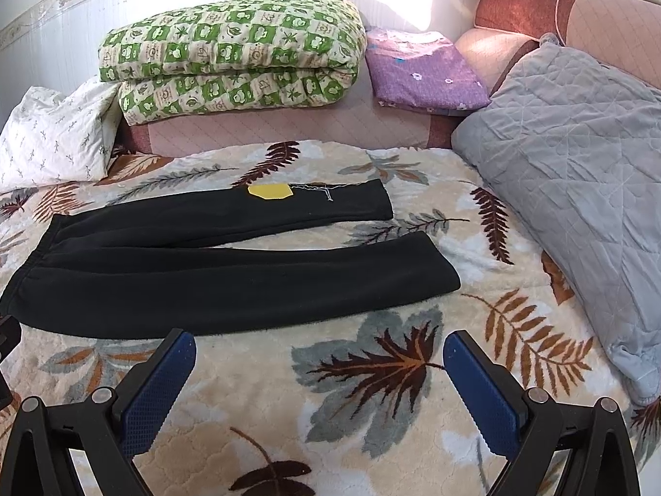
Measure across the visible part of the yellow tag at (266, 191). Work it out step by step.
Real span ≈ 6.5 cm
Opposite edges: (249, 192), (291, 190)
Apparent span = sqrt((291 - 249)^2 + (192 - 190)^2) = 42 px
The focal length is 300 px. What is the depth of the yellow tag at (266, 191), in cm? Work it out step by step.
Distance = focal length * real span / apparent span = 300 * 6.5 / 42 = 46.4 cm
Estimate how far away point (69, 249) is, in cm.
30.3
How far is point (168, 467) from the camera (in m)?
0.156
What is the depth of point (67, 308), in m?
0.239
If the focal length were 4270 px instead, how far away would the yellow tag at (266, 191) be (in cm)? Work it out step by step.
Distance = focal length * real span / apparent span = 4270 * 6.5 / 42 = 660.8 cm
